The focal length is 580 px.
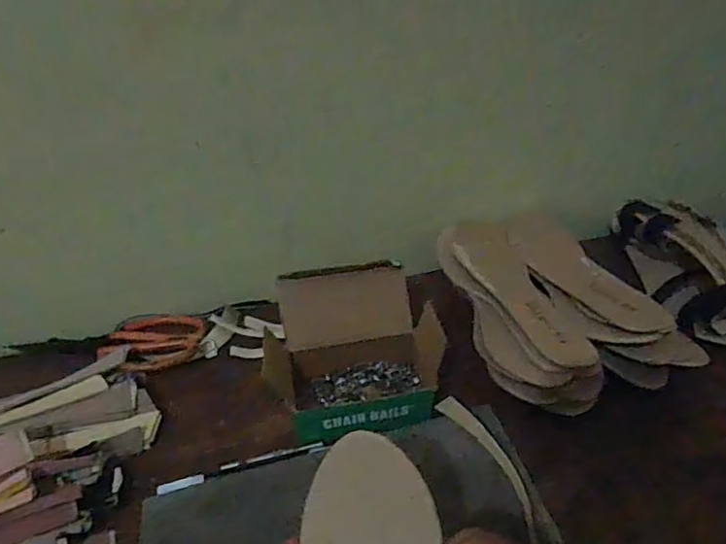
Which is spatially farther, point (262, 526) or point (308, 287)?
point (308, 287)

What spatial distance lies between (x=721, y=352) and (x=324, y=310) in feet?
1.24

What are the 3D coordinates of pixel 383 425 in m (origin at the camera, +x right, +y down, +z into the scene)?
(0.018, 0.132, 0.495)

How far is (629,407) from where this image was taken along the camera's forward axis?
1.662ft

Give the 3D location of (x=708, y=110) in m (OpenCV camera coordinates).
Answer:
(0.553, -0.258, 0.914)

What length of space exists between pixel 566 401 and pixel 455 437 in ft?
0.33

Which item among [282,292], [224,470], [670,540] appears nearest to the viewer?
[670,540]

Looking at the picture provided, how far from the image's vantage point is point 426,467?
0.47m

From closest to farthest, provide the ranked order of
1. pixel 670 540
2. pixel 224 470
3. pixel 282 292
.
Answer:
1. pixel 670 540
2. pixel 224 470
3. pixel 282 292

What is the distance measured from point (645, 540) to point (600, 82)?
538 millimetres

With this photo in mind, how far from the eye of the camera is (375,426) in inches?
19.44

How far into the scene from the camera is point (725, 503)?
446 mm

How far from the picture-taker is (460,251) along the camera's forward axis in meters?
0.60

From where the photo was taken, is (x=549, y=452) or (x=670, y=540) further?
(x=549, y=452)

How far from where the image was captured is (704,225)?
2.000 feet

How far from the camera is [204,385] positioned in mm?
556

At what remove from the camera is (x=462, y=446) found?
1.571ft

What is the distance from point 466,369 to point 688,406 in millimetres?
198

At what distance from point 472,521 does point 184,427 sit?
10.27 inches

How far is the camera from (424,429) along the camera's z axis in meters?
0.49

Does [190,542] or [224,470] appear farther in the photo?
[224,470]

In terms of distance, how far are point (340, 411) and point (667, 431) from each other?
0.934 ft

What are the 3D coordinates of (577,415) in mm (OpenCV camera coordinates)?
(185, 124, 493)
